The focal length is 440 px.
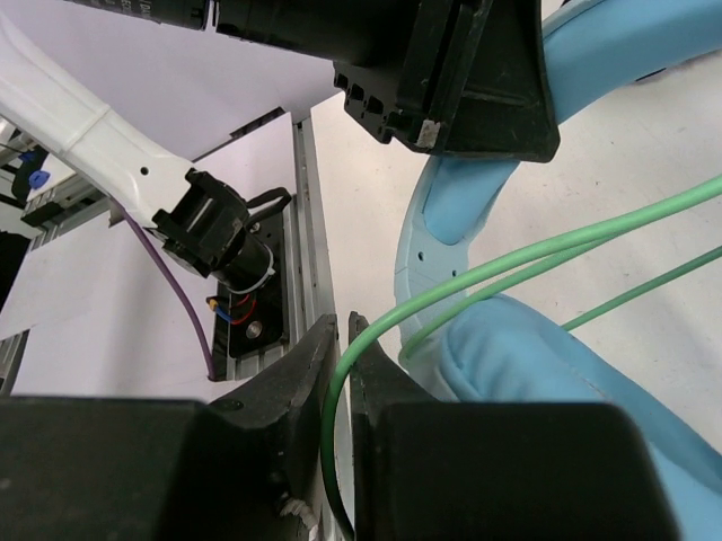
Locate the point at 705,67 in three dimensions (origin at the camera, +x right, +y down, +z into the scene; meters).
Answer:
(0.312, -0.191, 0.396)

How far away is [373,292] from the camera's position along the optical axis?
433 mm

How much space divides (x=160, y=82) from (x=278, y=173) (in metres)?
0.226

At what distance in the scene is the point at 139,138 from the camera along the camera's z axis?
1.206 ft

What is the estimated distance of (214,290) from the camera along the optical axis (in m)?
0.546

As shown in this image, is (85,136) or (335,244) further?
(335,244)

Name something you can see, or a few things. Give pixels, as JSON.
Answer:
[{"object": "blue ear cushion", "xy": [542, 361]}, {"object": "thin pale green cable", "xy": [508, 265]}]

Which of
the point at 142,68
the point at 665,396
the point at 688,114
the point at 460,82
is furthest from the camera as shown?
the point at 142,68

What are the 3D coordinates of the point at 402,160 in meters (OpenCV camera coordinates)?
(0.047, -0.135, 0.513)

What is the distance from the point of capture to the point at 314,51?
148mm

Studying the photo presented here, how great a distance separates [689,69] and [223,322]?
1.732ft

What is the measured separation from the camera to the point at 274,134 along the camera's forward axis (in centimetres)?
66.6

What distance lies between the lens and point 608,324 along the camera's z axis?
0.322 metres

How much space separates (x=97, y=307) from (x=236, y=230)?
358 mm

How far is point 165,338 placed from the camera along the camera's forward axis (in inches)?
21.33

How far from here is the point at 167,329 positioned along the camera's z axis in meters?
0.549

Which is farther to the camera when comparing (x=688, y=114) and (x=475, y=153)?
(x=688, y=114)

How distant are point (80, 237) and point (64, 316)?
0.188 m
